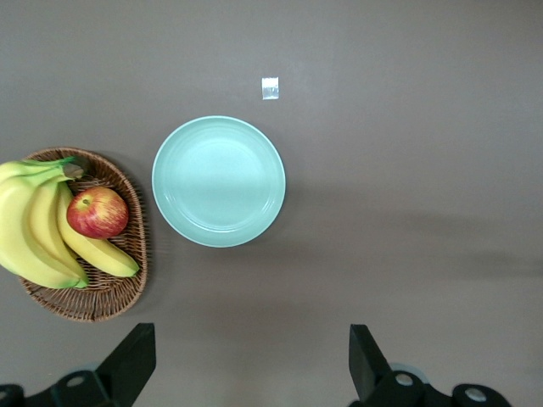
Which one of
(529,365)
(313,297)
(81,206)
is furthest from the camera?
(529,365)

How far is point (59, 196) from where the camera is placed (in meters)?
0.458

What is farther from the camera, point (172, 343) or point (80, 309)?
point (172, 343)

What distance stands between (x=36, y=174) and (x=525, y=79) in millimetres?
694

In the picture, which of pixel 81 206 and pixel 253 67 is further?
pixel 253 67

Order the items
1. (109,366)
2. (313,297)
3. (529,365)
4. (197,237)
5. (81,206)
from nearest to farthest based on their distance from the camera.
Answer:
(109,366), (81,206), (197,237), (313,297), (529,365)

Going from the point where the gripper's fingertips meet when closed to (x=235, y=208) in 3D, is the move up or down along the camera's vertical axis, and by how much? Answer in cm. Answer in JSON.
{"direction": "up", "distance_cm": 6.1}

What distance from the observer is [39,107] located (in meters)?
0.483

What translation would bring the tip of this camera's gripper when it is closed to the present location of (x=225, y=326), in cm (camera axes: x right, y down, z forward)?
(-7.5, 14.7, 40.8)

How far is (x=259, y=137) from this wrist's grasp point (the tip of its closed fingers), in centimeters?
35.5

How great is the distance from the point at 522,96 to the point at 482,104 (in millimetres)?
60

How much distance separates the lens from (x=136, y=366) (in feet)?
0.424

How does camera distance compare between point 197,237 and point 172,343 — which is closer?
point 197,237

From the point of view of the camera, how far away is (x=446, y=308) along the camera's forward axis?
57.2 centimetres

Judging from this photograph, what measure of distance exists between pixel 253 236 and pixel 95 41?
362 mm

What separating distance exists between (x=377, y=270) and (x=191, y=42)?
457 mm

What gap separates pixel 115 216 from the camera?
455 millimetres

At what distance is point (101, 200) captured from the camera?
0.447m

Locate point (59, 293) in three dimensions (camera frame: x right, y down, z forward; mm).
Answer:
(-349, 141, 530)

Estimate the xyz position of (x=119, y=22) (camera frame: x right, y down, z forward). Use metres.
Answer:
(-0.219, -0.261, 0.459)

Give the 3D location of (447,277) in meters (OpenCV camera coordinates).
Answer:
(0.297, 0.121, 0.559)

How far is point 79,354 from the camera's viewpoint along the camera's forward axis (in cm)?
58.0

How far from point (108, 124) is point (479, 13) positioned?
0.563 metres

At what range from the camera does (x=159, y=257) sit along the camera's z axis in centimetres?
54.0

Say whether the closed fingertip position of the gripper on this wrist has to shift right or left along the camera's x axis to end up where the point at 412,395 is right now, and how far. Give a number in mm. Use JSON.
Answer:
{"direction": "right", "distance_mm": 51}

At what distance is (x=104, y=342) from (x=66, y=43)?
19.06 inches

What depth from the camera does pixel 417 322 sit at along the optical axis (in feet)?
1.895
